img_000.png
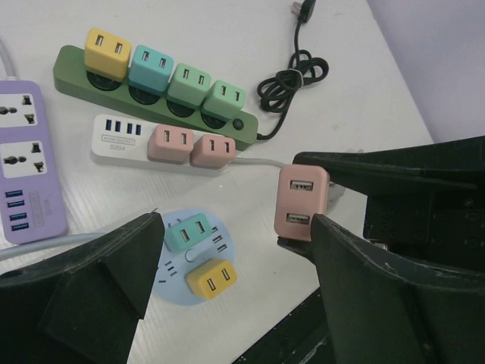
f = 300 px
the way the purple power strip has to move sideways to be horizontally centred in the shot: right.
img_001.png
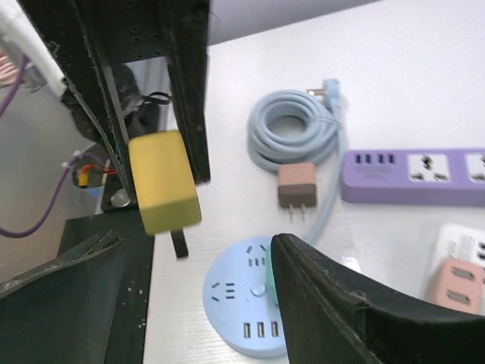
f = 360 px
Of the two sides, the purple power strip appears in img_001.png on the right.
